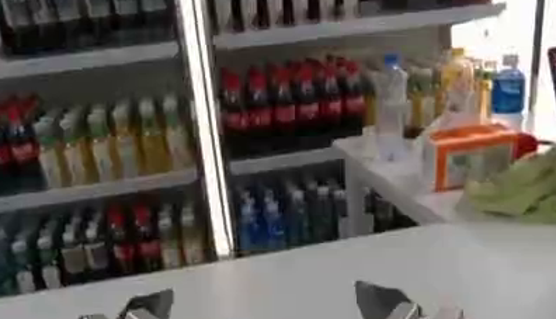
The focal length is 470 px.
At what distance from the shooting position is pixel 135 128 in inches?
52.41

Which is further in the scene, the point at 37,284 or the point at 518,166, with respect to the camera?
the point at 37,284

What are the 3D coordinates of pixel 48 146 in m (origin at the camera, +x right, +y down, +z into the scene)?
(-0.644, -0.035, 1.273)

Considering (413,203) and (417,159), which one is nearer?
(413,203)

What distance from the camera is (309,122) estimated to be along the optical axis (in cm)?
140.5

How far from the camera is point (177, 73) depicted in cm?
164.6

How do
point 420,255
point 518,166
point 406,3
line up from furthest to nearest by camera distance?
point 406,3
point 518,166
point 420,255

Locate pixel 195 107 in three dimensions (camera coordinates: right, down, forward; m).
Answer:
(-0.213, -0.131, 1.201)

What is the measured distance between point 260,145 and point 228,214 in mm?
238

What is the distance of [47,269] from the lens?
132.6cm

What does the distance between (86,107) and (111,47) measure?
0.773ft

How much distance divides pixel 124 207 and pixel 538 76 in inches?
51.28

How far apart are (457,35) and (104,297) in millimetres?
1623

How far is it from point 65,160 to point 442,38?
138.0 cm

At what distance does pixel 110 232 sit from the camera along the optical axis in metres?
1.352

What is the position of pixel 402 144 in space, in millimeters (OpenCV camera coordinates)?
(273, -32, 1049)

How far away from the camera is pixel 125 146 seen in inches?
51.45

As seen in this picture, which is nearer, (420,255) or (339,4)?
(420,255)

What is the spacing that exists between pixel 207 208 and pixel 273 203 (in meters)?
0.245

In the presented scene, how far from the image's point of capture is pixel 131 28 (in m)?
1.306

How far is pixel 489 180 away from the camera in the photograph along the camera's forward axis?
2.390 ft

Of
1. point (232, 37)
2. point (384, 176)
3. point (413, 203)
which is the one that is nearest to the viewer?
point (413, 203)

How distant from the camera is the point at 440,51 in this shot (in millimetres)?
1793
